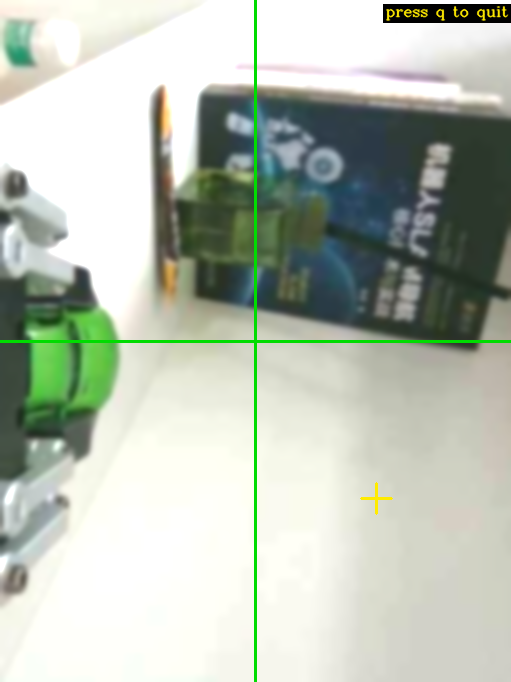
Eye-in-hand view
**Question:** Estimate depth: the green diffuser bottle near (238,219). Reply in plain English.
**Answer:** Around 42.9 cm.

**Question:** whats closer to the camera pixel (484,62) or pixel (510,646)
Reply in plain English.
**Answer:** Pixel (510,646), it seems.

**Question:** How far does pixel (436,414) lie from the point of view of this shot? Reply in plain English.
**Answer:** 45.5 cm or so.

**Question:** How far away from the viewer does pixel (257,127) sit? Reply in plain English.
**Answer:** Pixel (257,127) sits about 47.9 cm away.

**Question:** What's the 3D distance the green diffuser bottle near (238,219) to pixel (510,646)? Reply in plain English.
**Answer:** Approximately 30.6 cm.

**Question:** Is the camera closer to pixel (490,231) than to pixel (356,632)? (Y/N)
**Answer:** N

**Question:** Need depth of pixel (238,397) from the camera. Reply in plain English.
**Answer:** Approximately 45.7 cm.

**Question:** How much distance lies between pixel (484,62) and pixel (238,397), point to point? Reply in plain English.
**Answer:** It's about 40.1 cm.

